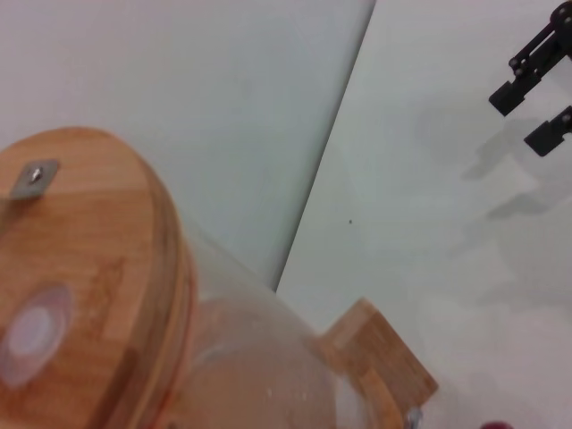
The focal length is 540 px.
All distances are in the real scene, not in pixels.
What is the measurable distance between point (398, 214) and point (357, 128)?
0.13 metres

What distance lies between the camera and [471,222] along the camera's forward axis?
0.46m

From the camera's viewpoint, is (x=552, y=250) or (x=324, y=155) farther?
(x=324, y=155)

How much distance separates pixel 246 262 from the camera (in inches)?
20.16

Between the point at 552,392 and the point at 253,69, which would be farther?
the point at 253,69

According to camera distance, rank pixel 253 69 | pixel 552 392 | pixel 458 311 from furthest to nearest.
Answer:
1. pixel 253 69
2. pixel 458 311
3. pixel 552 392

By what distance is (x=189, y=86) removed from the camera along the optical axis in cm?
45.2

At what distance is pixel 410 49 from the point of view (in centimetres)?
60.5

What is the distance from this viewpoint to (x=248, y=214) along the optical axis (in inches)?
20.20

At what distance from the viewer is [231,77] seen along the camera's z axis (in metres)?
0.49

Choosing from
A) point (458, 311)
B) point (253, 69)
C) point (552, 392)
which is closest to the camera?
point (552, 392)

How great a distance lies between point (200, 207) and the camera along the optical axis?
464 mm

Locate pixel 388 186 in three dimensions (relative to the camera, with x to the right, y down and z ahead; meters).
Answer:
(0.103, -0.030, 0.521)

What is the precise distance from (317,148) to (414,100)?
113 mm

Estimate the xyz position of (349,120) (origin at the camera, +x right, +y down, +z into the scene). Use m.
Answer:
(0.075, -0.106, 0.593)

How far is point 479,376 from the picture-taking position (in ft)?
1.30

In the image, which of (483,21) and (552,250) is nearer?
(552,250)

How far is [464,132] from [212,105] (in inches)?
9.28

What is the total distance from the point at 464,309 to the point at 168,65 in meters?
0.30

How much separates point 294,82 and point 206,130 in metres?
0.15

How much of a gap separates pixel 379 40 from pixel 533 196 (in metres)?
0.28

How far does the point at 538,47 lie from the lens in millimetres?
418

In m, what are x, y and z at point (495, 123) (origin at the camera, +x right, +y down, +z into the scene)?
(0.198, -0.086, 0.504)
